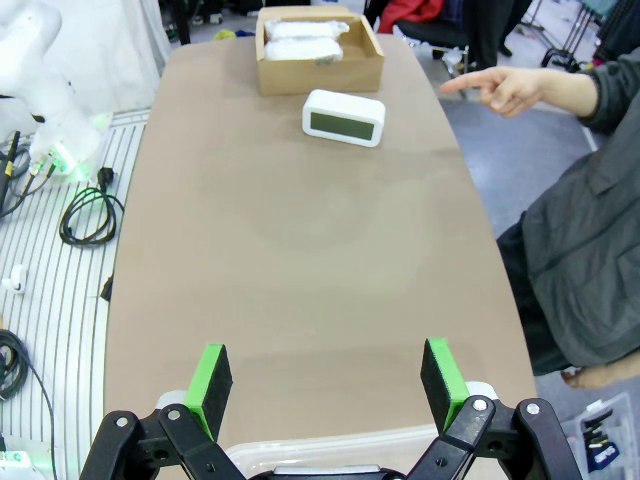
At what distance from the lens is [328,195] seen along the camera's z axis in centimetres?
56.8

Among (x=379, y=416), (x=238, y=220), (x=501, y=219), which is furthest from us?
(x=501, y=219)

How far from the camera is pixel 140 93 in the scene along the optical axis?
69.31 inches

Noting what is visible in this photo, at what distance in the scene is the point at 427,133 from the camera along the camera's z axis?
64.8 cm

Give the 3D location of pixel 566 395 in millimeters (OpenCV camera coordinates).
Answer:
(1105, 669, 1265)

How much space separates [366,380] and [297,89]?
1.798 ft

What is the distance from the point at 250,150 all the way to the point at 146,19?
5.592 ft

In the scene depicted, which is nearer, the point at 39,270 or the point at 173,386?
the point at 173,386

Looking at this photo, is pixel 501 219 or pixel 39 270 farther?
pixel 501 219

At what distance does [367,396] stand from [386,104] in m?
0.541

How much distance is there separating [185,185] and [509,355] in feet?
1.858

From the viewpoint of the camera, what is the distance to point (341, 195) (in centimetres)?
56.9

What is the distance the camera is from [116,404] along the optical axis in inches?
15.74

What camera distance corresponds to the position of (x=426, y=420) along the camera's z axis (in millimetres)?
411

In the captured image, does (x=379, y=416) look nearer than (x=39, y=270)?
Yes

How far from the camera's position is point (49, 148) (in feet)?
2.179

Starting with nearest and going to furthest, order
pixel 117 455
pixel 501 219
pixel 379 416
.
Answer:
pixel 117 455 < pixel 379 416 < pixel 501 219

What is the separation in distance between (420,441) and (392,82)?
0.680 metres

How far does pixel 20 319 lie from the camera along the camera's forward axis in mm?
570

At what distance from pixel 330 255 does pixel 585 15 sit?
12.014ft

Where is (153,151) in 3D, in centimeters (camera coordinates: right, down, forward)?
(-30.5, -17.4, 60.6)

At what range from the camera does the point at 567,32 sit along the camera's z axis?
2.962 meters

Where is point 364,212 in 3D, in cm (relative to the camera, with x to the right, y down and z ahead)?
(6.9, -5.2, 55.5)
